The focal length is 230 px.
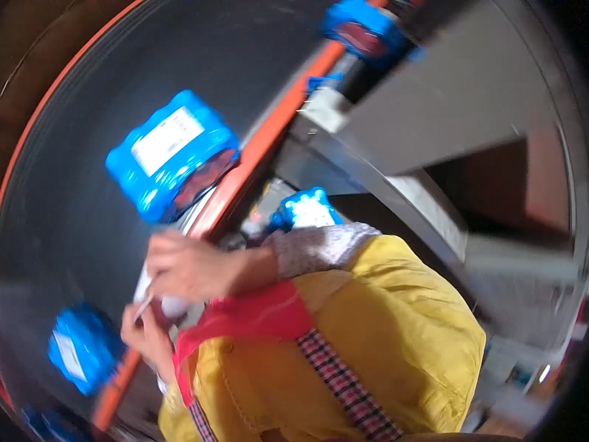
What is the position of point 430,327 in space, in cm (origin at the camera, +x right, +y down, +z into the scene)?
(11.0, 8.4, 14.1)

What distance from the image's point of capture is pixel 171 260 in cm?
22.5

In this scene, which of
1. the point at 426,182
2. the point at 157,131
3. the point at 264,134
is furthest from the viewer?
the point at 426,182

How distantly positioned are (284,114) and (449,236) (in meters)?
0.740

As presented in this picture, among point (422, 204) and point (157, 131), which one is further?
point (422, 204)

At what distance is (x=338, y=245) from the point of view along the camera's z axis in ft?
1.069

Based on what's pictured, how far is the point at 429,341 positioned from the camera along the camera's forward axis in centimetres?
13.4

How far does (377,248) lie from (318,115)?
43.4cm

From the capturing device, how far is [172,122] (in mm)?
353

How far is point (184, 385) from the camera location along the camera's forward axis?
205 millimetres

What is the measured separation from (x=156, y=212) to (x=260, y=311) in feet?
0.921

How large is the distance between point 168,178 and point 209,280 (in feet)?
0.726

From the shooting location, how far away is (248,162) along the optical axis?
53.1 centimetres

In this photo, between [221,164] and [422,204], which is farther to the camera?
[422,204]

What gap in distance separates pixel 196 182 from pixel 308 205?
18.22 inches

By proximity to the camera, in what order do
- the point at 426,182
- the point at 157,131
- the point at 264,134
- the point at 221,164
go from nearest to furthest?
the point at 157,131 < the point at 221,164 < the point at 264,134 < the point at 426,182

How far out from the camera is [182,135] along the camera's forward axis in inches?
13.92

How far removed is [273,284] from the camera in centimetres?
28.8

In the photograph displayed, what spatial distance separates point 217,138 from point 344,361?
0.396 metres

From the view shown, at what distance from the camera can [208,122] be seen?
377 mm

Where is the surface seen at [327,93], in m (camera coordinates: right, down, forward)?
(0.104, -0.363, 0.574)

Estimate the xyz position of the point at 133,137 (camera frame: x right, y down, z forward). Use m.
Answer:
(-0.311, -0.163, 0.336)

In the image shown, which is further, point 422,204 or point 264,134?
point 422,204
